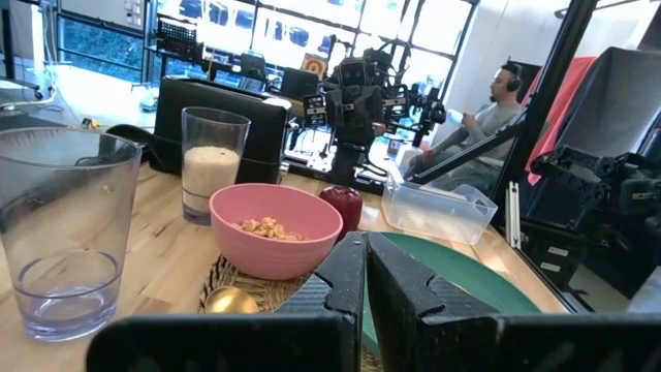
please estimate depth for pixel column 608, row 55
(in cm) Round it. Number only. 285
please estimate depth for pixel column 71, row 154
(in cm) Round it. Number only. 24
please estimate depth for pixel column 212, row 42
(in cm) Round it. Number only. 430
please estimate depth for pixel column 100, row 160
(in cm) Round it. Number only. 25
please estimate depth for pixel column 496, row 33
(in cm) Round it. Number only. 435
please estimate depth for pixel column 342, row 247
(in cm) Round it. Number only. 9
